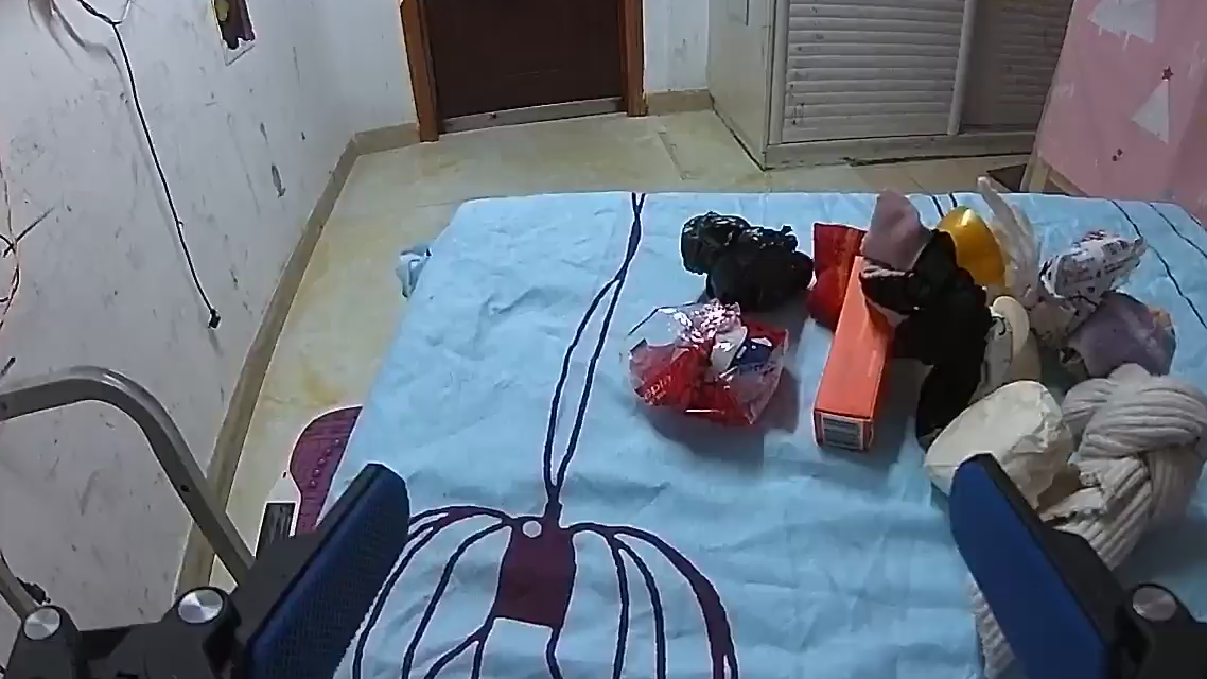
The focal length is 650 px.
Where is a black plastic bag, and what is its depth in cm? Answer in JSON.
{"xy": [742, 258], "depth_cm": 30.9}
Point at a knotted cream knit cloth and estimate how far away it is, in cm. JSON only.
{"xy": [1133, 449], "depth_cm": 19.3}
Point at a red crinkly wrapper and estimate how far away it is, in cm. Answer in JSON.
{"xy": [711, 372], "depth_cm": 26.0}
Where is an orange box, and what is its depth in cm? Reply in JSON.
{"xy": [854, 364], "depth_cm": 25.8}
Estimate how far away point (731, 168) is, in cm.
216.5
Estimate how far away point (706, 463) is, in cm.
25.0
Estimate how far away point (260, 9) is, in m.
1.431
